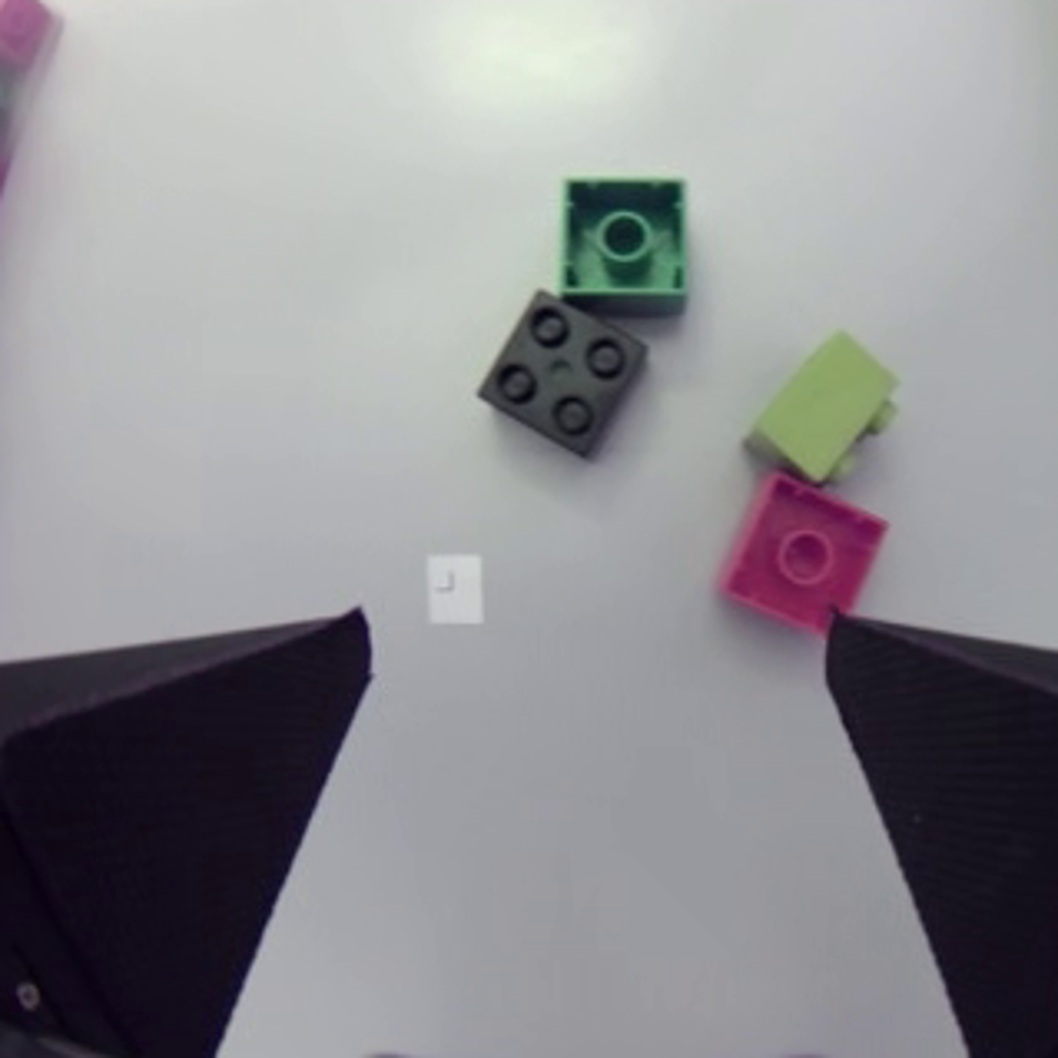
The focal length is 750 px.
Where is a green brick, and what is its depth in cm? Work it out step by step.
Position in the image: (621, 213)
Endpoints: (565, 247), (684, 247)
Apparent span = 684 - 565 = 119 px
Actual span ≈ 3.1 cm
Depth = focal length * actual span / apparent span = 750 * 3.1 / 119 = 19.5 cm
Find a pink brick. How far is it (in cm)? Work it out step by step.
Position in the image: (807, 538)
Endpoints: (776, 615), (829, 496)
Apparent span = sqrt((829 - 776)^2 + (615 - 496)^2) = 130 px
Actual span ≈ 3.1 cm
Depth = focal length * actual span / apparent span = 750 * 3.1 / 130 = 17.9 cm
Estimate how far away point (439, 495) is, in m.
0.201
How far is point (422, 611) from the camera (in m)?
0.198
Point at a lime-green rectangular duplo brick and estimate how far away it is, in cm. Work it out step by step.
Position in the image: (830, 409)
Endpoints: (787, 382), (859, 440)
Apparent span = sqrt((859 - 787)^2 + (440 - 382)^2) = 92 px
Actual span ≈ 2.1 cm
Depth = focal length * actual span / apparent span = 750 * 2.1 / 92 = 17.1 cm
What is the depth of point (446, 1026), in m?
0.184
